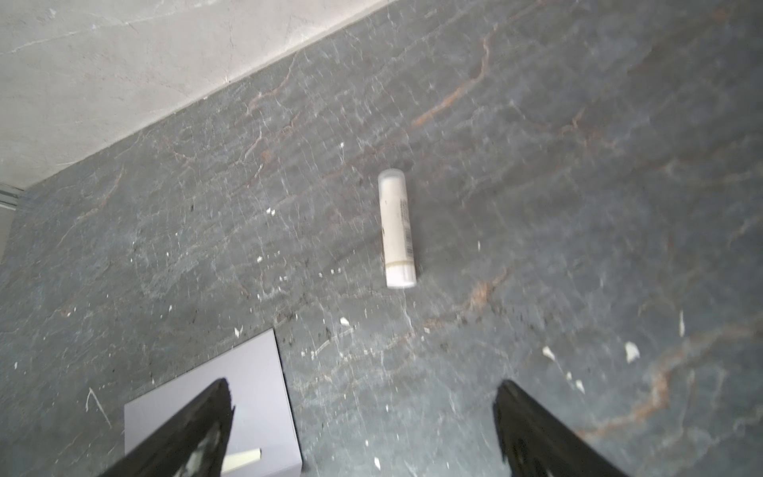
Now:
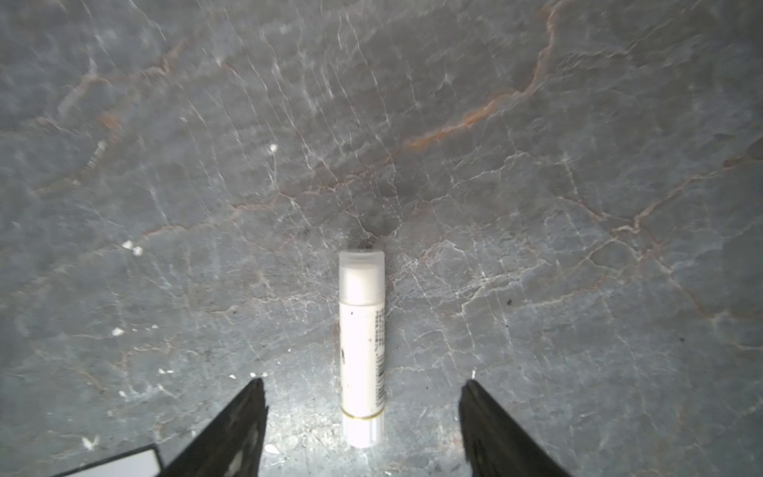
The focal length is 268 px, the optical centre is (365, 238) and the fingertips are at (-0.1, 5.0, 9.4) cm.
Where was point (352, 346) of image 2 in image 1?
[388, 221]
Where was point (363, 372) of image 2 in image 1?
[395, 234]
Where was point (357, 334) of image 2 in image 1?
[390, 212]
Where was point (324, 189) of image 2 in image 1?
[369, 156]
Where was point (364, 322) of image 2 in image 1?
[393, 205]
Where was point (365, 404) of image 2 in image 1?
[398, 254]
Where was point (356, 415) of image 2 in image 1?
[392, 262]
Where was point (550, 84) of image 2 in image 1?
[492, 70]
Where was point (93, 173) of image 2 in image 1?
[256, 179]
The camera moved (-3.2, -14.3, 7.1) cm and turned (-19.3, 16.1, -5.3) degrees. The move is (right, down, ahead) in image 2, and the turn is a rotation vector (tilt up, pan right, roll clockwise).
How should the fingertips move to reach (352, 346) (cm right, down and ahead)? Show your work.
Match in image 1: (388, 221)
Lens distortion: small
With the camera's turn undone = (388, 221) rotated by (19.3, -16.1, 5.3) degrees = (316, 122)
Shift in y = 122 − 346 = -224 px
Pixels from centre = 122 − 238 = -116 px
Depth = (focal length × move down − pixels from centre × move ahead) / shift = (268 × (-14.3) − (-116) × 7.1) / (-224) = (-3832.4 − (-823.6)) / (-224) = -3008.8 / (-224) = 13.4 cm
Right of the camera ≈ -0.6 cm
Down from the camera ≈ 5.1 cm
From the fingertips = (right, down, depth) − fingertips = (-0.6, 5.1, 13.4) − (-0.1, 5.0, 9.4) = (-0.5, 0.1, 4.0) cm
Would the fingertips close on that exact spot? no
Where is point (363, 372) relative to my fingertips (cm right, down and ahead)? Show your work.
Match in image 1: (395, 234)
Lens distortion: small
With the camera's turn undone = (395, 234) rotated by (19.3, -16.1, 5.3) degrees = (323, 138)
Shift in y = 138 − 372 = -234 px
Pixels from centre = 138 − 238 = -100 px
Depth = (focal length × move down − pixels from centre × move ahead) / shift = (268 × (-14.3) − (-100) × 7.1) / (-234) = (-3832.4 − (-710)) / (-234) = -3122.4 / (-234) = 13.3 cm
Right of the camera ≈ -0.1 cm
Down from the camera ≈ 6.2 cm
From the fingertips = (right, down, depth) − fingertips = (-0.1, 6.2, 13.3) − (-0.1, 5.0, 9.4) = (0.0, 1.2, 3.9) cm
Would the fingertips close on that exact spot? no
